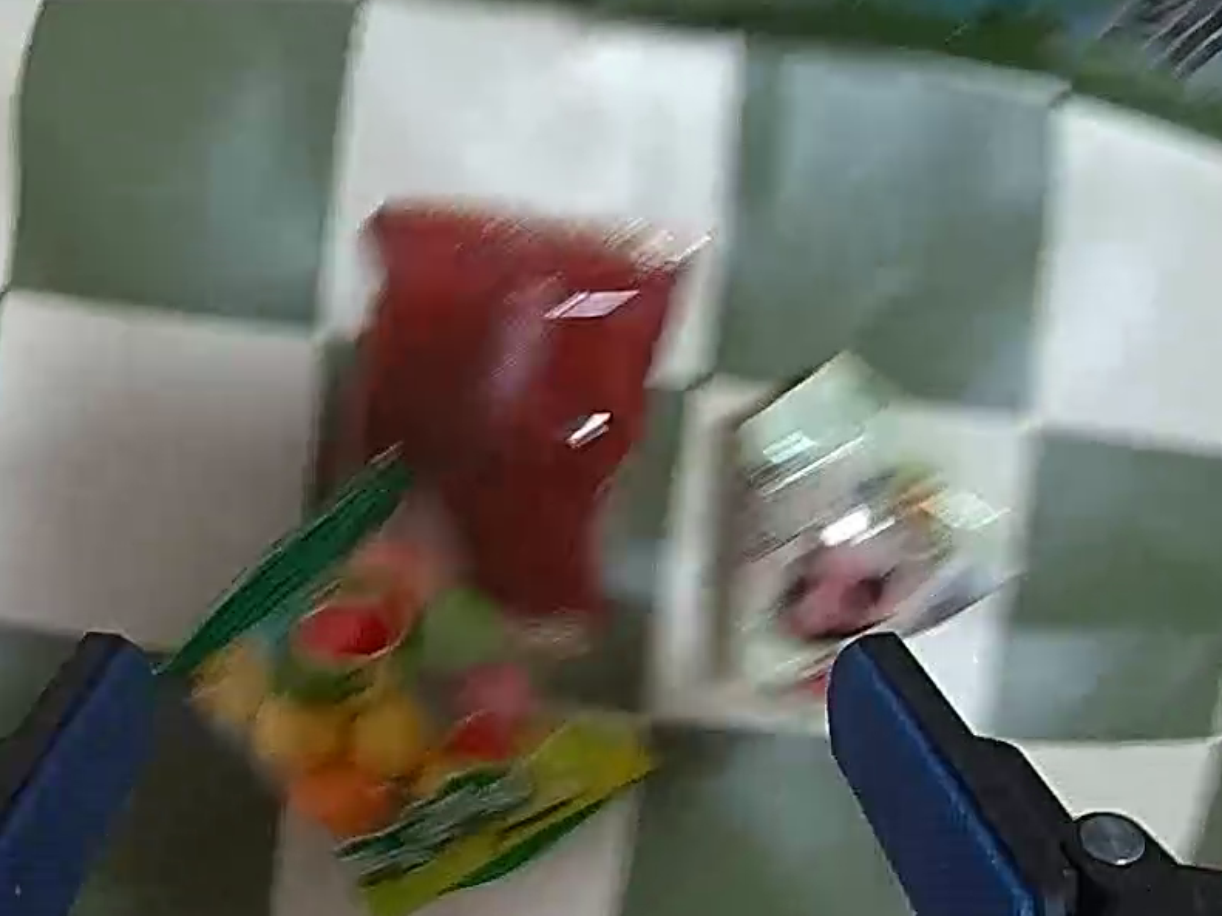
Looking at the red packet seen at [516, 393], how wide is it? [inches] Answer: 2.2
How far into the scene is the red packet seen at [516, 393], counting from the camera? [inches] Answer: 7.1
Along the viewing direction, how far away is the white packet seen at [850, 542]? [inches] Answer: 7.1
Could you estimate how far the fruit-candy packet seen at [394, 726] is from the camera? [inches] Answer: 7.0
